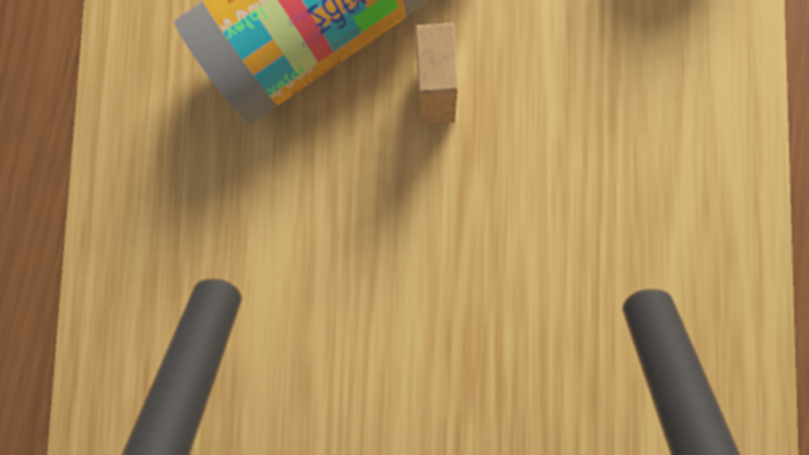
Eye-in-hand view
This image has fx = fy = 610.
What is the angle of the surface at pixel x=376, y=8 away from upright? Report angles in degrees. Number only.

28

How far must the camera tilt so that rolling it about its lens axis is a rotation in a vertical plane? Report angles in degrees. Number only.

84

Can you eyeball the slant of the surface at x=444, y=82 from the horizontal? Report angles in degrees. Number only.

2

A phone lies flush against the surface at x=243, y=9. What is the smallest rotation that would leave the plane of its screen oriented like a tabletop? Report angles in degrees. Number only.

4

